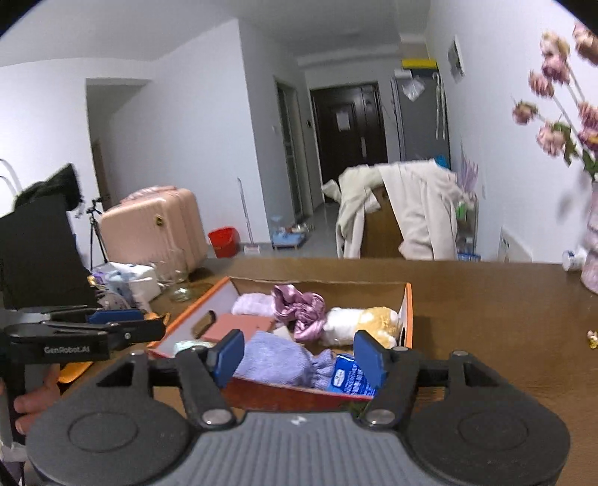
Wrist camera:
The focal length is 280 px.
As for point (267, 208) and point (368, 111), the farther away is point (368, 111).
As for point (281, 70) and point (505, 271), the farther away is point (281, 70).
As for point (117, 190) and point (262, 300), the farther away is point (117, 190).
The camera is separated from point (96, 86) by 7.2 feet.
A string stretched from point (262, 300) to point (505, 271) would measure 1.8 feet.
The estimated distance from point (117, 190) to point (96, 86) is 5.5 feet.
